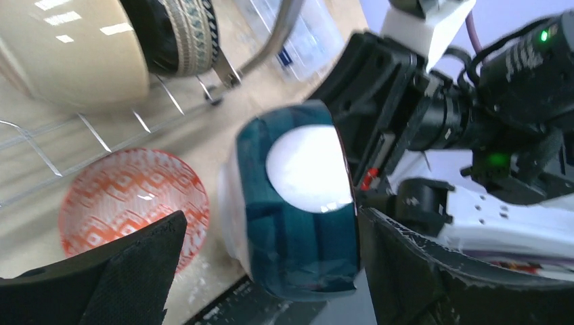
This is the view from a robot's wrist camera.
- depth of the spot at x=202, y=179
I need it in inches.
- The depth is 13.4 inches.
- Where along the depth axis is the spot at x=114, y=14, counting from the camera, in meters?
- Somewhere near 0.171 meters.
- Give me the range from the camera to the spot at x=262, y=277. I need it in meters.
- That's 0.134 meters.
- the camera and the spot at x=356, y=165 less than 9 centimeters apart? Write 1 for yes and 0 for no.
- 0
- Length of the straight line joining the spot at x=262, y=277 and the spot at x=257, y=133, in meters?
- That's roughly 0.067 meters.
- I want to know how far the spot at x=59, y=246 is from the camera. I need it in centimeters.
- Looks like 24.9 centimeters.
